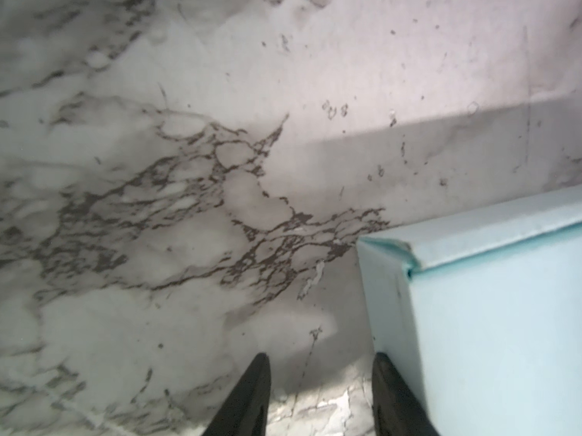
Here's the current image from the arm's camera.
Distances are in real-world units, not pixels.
Distance, the spot at column 272, row 385 to the spot at column 346, row 24?
Answer:
5.1 in.
the spot at column 405, row 195 further than 1.9 in from cam
Yes or no?
Answer:
Yes.
Report the depth value at the spot at column 346, row 24.
Answer:
3.7 in.
Tell me the distance from the camera to the spot at column 272, row 385.
Answer:
3.9 in.
Between the spot at column 328, row 11 and the spot at column 405, row 195, how far is it?
Answer:
2.8 in.
